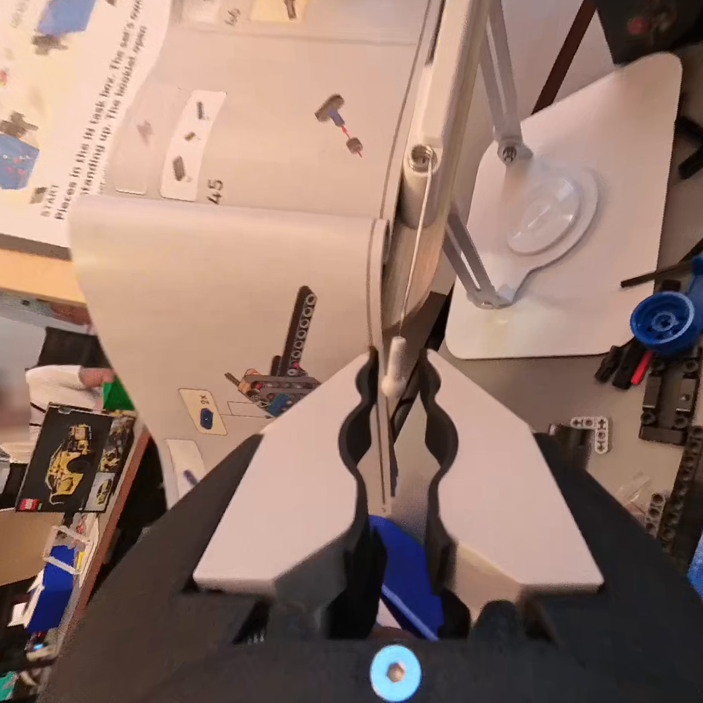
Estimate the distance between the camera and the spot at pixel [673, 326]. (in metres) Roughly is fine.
0.20 metres

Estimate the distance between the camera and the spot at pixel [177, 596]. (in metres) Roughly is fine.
0.06 metres

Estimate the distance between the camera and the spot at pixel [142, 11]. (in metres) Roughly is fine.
0.22 metres

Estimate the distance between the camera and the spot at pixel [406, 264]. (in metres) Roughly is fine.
0.17 metres

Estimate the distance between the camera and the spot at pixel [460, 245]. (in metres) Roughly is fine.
0.25 metres

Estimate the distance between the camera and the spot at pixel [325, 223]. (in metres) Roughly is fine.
0.16 metres

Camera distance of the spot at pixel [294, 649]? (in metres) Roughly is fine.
0.05 metres

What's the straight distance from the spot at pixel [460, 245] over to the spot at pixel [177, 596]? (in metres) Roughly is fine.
0.23 metres

